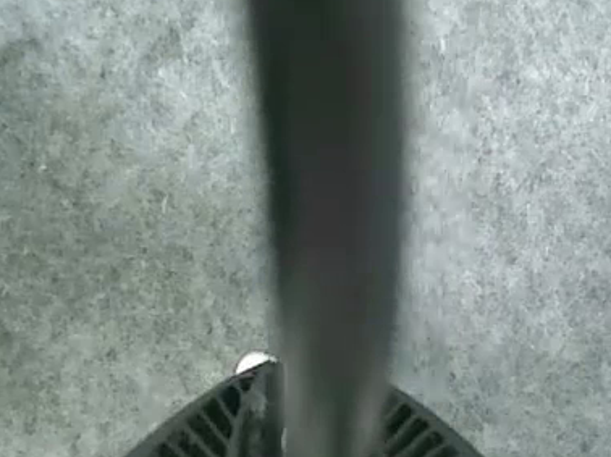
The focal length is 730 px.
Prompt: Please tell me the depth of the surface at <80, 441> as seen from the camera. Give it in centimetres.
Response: 17.2 cm, roughly.

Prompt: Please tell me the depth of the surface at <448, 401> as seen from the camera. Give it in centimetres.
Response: 18.2 cm, roughly.

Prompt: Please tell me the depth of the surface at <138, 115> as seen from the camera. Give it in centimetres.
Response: 18.4 cm, roughly.

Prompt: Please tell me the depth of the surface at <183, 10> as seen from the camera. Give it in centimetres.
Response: 18.8 cm, roughly.

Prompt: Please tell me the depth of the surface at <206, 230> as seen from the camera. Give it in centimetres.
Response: 18.2 cm, roughly.

